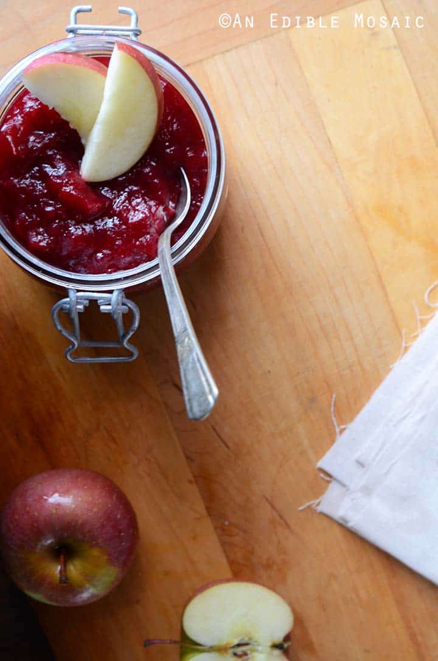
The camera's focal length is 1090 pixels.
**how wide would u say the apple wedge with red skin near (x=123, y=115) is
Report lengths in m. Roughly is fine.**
0.03 m

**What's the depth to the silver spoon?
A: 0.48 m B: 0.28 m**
A

